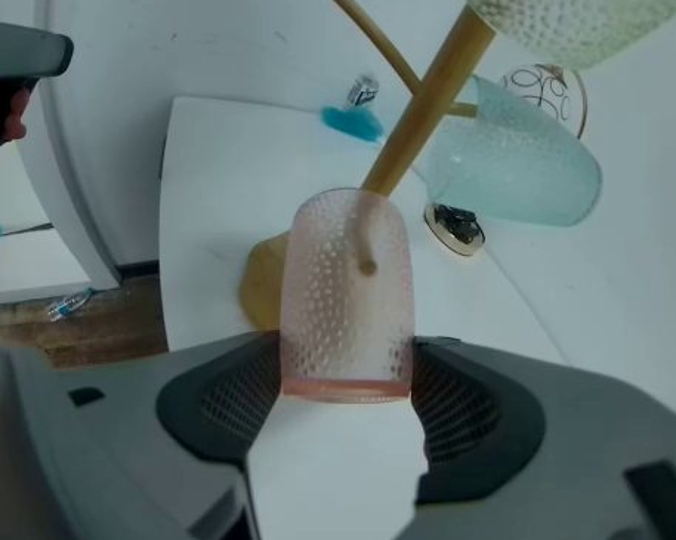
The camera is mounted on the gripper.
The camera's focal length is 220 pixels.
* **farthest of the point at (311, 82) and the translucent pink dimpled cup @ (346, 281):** the point at (311, 82)
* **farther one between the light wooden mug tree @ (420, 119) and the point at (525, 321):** the point at (525, 321)
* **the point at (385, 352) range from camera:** 0.083 meters
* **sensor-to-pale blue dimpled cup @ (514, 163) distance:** 0.081 meters
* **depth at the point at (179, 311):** 0.185 meters
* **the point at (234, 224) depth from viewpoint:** 0.256 meters
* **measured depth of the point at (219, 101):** 0.396 meters
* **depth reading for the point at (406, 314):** 0.094 meters
